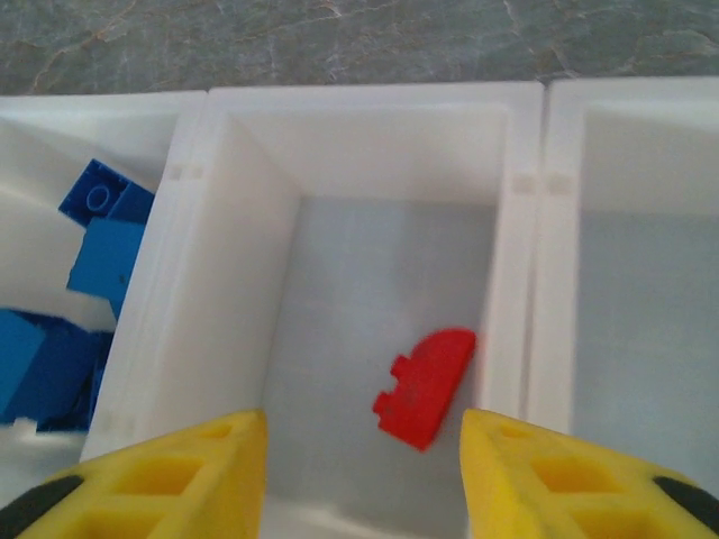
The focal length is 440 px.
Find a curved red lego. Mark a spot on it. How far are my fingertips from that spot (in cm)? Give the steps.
Where the fingertips would meet: at (365, 430), depth ≈ 9.3 cm
Curved red lego: at (426, 384), depth ≈ 16.1 cm
Ahead = object depth - fingertip depth = 16.1 - 9.3 = 6.8 cm
Right of the fingertips ≈ 2.2 cm
Down from the fingertips ≈ 0.8 cm
Distance = √(ahead² + right² + down²) = √(6.8² + 2.2² + 0.8²) = 7.2 cm
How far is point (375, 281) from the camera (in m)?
0.21
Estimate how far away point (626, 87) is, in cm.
12.6
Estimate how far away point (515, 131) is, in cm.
13.2
